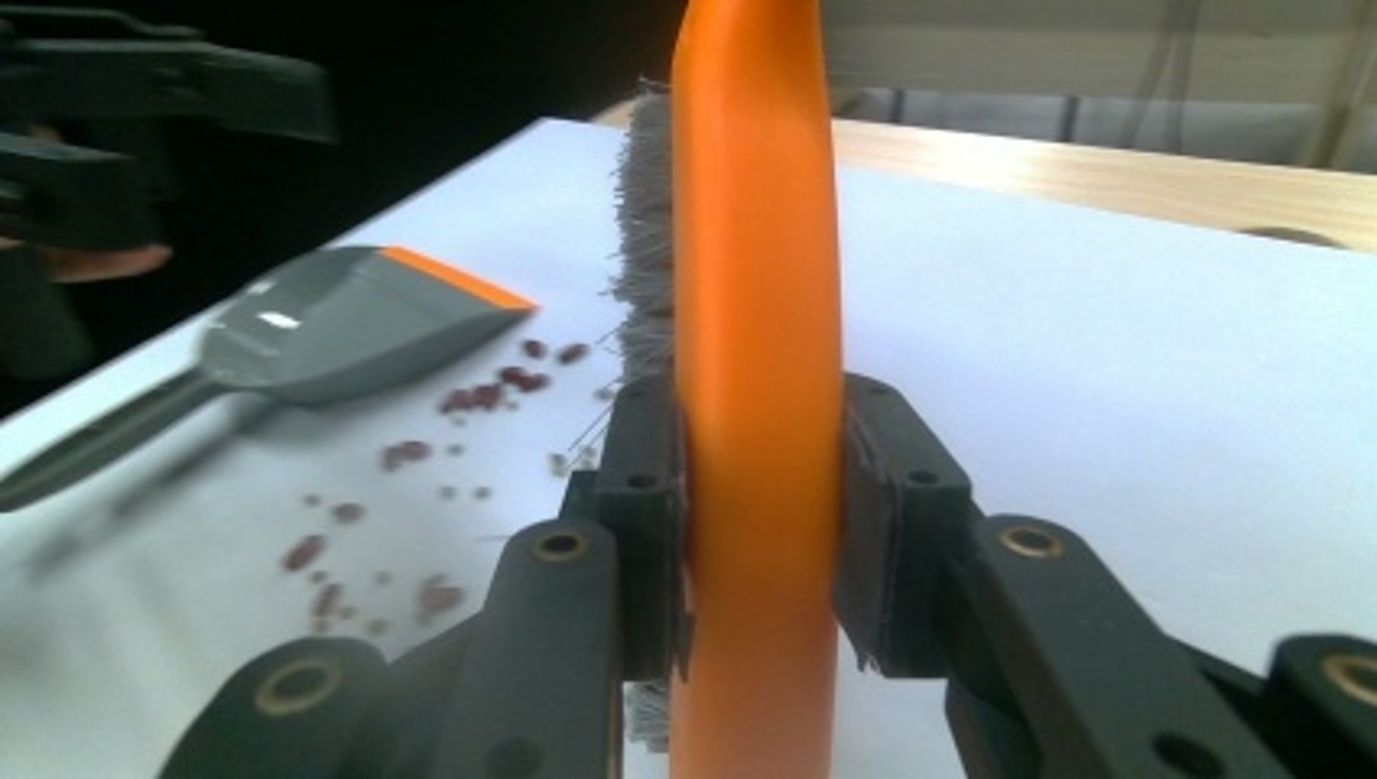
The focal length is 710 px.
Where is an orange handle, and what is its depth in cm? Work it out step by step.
Pixel: (758, 300)
Edges: (678, 389), (837, 389)
Apparent size = 837 − 678 = 159 px
Physical size ≈ 2.0 cm
Depth = focal length × physical size / apparent size = 710 × 2.0 / 159 = 8.9 cm
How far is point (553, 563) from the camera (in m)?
0.066
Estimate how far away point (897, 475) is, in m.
0.074
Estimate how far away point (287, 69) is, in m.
0.219
